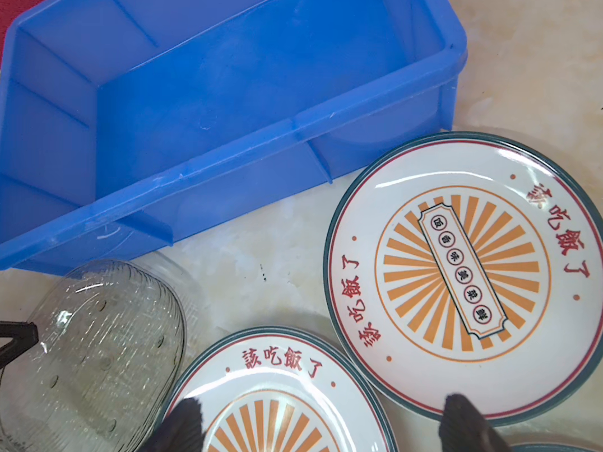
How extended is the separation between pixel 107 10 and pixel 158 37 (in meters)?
0.051

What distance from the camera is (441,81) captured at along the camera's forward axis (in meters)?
0.204

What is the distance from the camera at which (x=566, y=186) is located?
0.766 ft

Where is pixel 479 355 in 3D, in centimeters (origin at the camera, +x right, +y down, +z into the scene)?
(11.3, 7.6, 23.6)

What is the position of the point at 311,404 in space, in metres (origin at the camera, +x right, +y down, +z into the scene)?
(0.008, 0.115, 0.267)

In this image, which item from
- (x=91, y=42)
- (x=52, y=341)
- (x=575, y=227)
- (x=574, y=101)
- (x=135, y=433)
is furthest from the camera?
(x=91, y=42)

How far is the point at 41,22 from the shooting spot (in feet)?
1.223

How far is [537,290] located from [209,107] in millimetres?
316

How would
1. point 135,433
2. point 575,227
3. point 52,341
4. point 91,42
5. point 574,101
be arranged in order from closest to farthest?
1. point 575,227
2. point 574,101
3. point 135,433
4. point 52,341
5. point 91,42

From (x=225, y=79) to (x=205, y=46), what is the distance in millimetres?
57

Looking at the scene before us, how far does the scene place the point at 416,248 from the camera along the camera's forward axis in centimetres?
26.8

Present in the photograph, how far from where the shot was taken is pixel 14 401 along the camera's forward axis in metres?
0.359

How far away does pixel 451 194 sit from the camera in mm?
270

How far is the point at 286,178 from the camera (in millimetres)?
289

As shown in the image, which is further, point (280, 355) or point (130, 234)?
point (130, 234)

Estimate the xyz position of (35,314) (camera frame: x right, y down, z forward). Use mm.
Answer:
(-255, 78, 382)

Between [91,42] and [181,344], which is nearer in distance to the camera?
[181,344]

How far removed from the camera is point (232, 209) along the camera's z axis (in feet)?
1.040

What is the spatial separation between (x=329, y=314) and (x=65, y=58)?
1.239 ft

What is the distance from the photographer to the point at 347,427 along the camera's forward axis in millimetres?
252

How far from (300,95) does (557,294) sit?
247 millimetres

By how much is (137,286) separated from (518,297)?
30.8 centimetres
